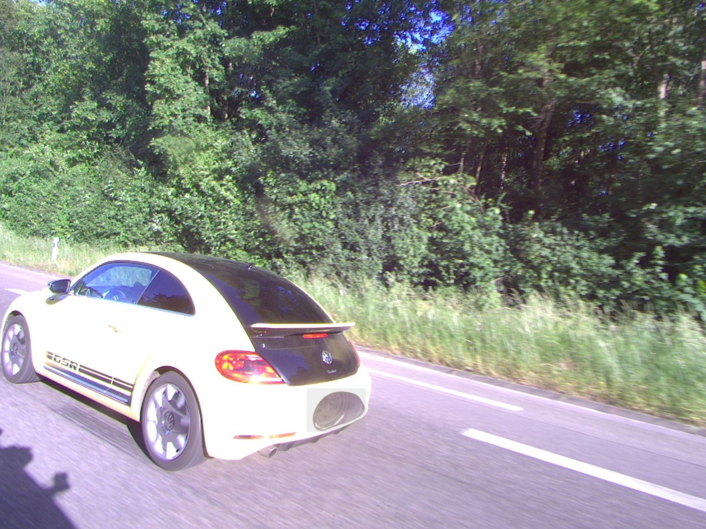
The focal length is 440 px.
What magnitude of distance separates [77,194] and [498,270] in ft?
70.2

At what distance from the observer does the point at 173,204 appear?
1793 cm

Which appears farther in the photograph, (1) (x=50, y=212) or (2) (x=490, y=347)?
(1) (x=50, y=212)

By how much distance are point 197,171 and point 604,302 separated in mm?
14785

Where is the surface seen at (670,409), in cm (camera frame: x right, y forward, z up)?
(466, 614, -205)

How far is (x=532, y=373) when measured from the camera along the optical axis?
285 inches

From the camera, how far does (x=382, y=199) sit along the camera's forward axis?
500 inches

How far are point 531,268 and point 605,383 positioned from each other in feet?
13.9

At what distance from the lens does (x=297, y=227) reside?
45.6 feet

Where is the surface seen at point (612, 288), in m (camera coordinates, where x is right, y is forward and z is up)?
(5.93, 9.66, -0.53)

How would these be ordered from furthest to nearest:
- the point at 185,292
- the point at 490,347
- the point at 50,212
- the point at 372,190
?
the point at 50,212 > the point at 372,190 > the point at 490,347 > the point at 185,292

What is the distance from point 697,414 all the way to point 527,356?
2480mm

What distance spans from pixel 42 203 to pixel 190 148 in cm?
1188

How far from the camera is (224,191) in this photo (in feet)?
51.7

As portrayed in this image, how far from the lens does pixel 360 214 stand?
12.9m

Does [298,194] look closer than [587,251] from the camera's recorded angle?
No

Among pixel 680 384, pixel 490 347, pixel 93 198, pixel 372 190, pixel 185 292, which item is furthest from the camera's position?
pixel 93 198

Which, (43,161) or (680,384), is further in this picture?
(43,161)

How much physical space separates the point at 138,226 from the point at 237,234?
23.3ft

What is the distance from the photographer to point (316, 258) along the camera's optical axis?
43.7 ft

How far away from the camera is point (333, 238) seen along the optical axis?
1309 centimetres

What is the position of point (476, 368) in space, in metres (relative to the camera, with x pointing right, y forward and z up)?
(2.25, 7.75, -1.81)

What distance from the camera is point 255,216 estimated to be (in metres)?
14.9
